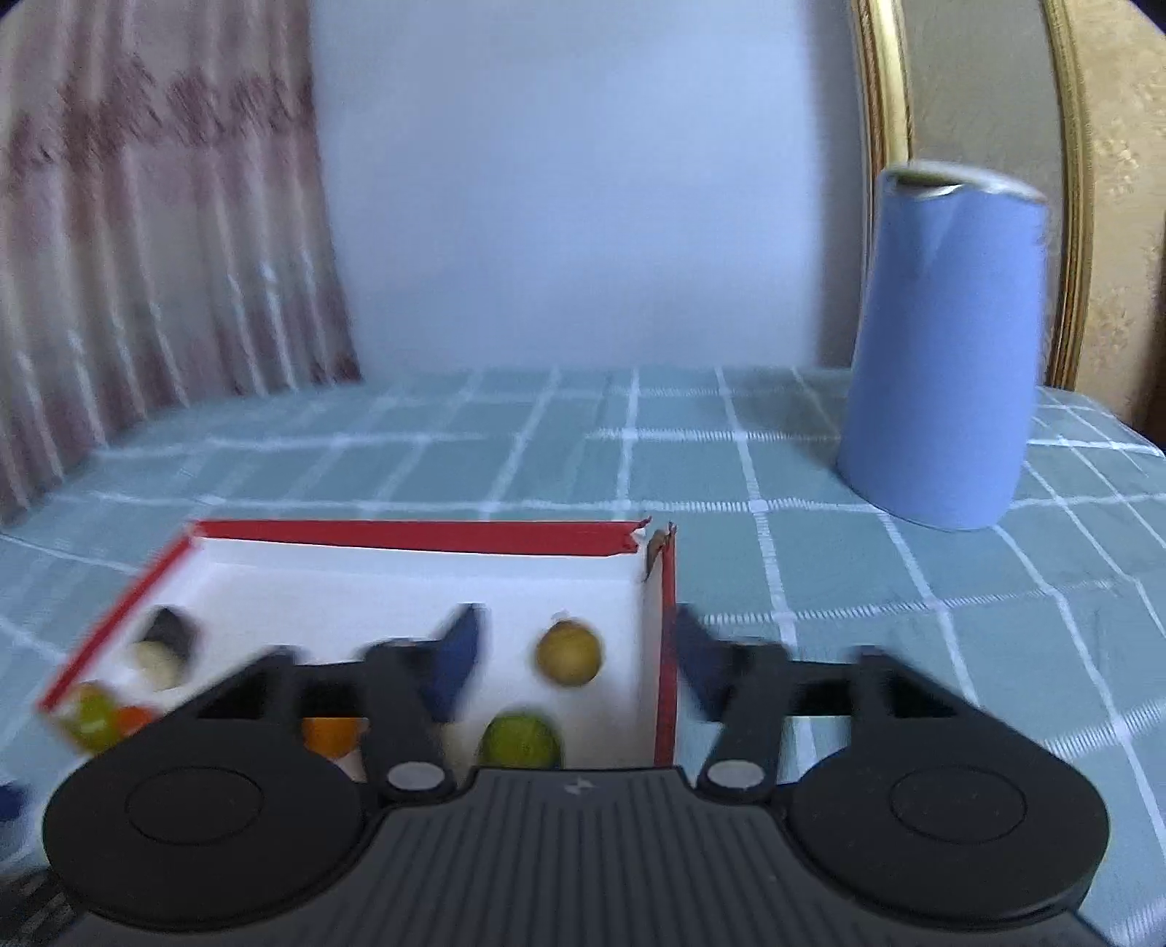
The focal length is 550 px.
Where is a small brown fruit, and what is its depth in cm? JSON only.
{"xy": [570, 653], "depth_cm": 21.8}
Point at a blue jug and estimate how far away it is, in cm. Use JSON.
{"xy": [948, 350], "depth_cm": 26.1}
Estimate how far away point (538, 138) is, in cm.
89.1
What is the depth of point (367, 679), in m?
0.079
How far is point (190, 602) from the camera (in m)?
0.288
